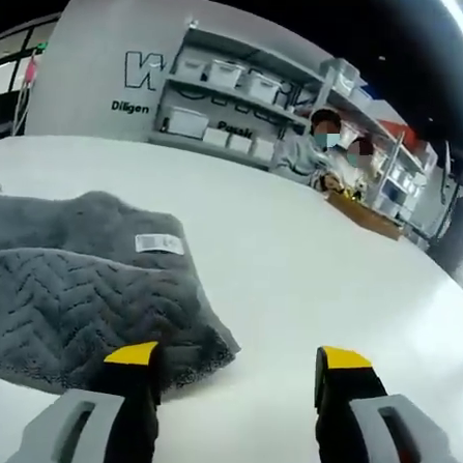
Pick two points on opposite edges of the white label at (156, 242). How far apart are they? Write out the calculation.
Physical size ≈ 5.2 cm
Edge pixels: (134, 241), (184, 245)
Apparent size = √((184 − 134)² + (245 − 241)²) = 50 px
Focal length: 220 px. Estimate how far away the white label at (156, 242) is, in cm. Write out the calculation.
Distance from the camera = focal length × physical size / apparent size = 220 × 5.2 / 50 = 22.9 cm
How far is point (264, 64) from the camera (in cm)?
179.5
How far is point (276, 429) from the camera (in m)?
0.101
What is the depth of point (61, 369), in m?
0.082
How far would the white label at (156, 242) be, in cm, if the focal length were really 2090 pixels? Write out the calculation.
Distance from the camera = focal length × physical size / apparent size = 2090 × 5.2 / 50 = 217.4 cm
